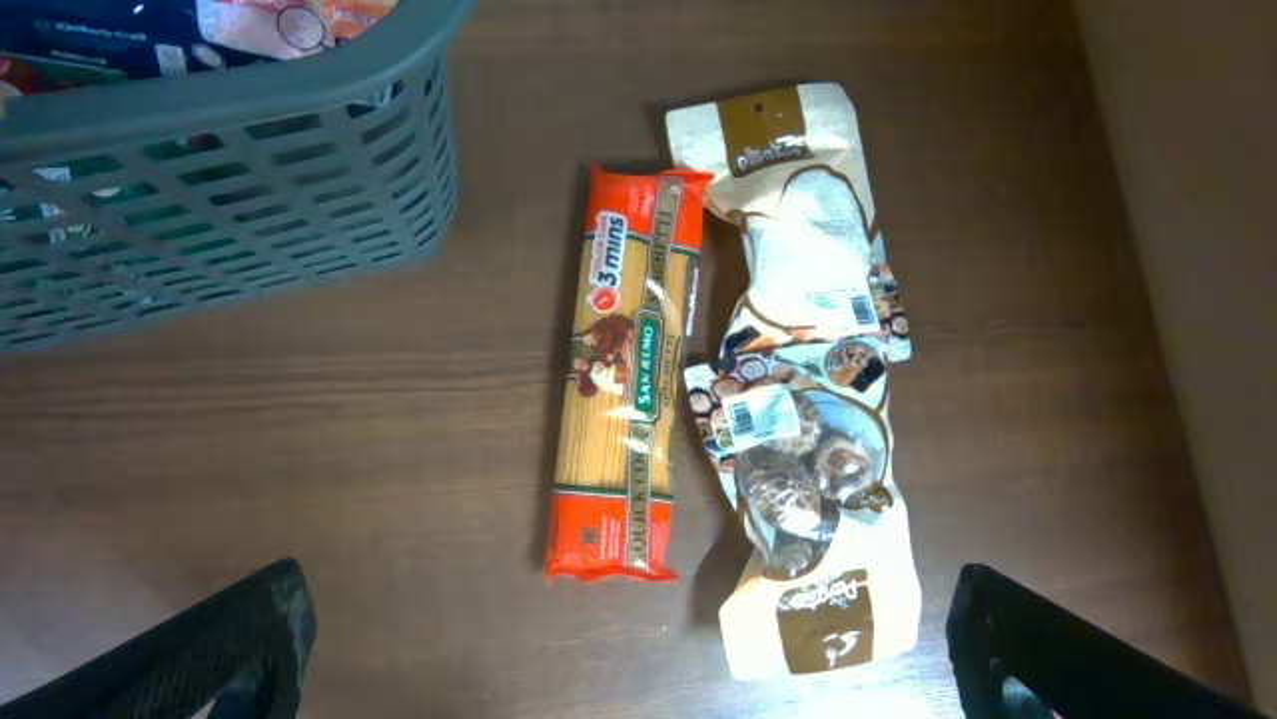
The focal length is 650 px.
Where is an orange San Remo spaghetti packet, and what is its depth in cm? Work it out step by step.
Location: (641, 256)
Edge pixels: (610, 577), (646, 177)
Size in pixels = √((646 - 610)² + (577 - 177)²) = 402 px
Physical size ≈ 28.1 cm
Distance = focal length × physical size / size in pixels = 650 × 28.1 / 402 = 45.4 cm
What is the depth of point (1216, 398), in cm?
50.0
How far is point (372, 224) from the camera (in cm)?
36.8
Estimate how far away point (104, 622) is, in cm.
41.3
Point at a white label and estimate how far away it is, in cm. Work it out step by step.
Location: (761, 410)
Edge pixels: (729, 425), (794, 407)
Size in pixels = √((794 - 729)² + (425 - 407)²) = 67 px
Physical size ≈ 4.8 cm
Distance = focal length × physical size / size in pixels = 650 × 4.8 / 67 = 46.6 cm
